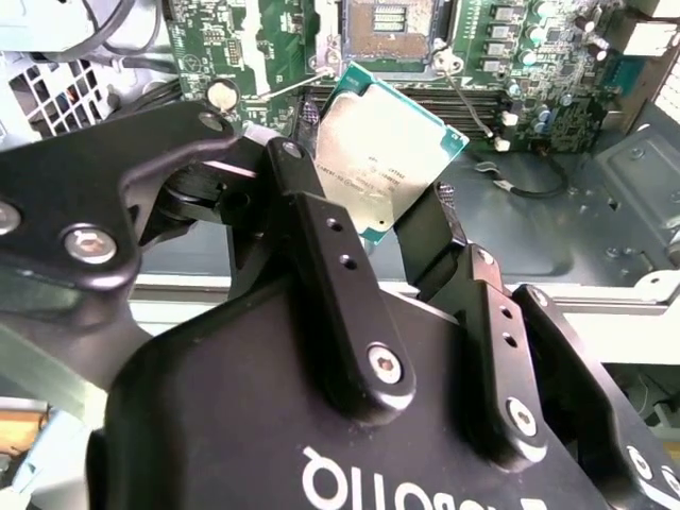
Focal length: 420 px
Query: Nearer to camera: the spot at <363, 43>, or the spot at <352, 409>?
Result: spot at <352, 409>
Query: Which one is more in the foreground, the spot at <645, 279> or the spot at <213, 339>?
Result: spot at <213, 339>
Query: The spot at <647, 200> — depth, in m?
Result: 0.229
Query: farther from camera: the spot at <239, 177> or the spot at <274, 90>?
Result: spot at <274, 90>
